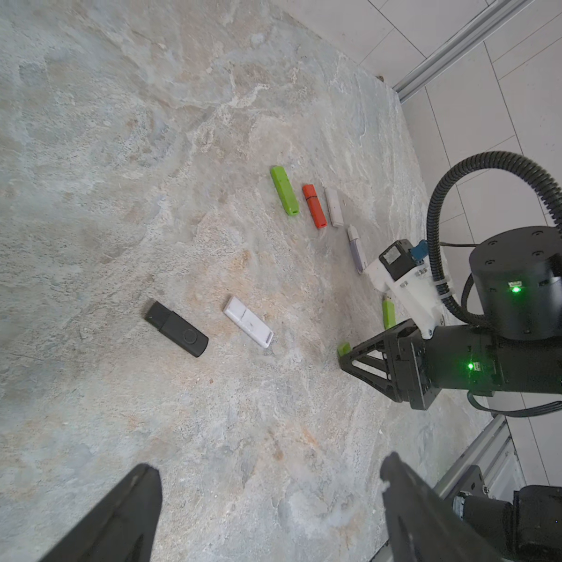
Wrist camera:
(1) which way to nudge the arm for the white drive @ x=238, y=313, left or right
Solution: Left.
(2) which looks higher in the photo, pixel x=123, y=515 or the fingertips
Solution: The fingertips.
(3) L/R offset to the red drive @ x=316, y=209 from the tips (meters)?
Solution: 0.054m to the right.
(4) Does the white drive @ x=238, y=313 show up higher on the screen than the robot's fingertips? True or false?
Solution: True.
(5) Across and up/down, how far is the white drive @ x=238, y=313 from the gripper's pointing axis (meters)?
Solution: 0.032m to the left, 0.055m down.
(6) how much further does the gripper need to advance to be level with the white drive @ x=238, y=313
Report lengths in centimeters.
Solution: 18.5cm.
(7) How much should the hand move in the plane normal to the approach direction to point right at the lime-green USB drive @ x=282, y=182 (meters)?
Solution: 0.010m to the right, 0.032m up.
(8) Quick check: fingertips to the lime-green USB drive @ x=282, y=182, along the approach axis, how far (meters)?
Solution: 0.320m.
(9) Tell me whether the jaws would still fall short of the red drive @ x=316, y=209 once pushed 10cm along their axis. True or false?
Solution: True.
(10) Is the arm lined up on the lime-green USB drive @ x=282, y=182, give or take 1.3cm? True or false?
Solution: False.
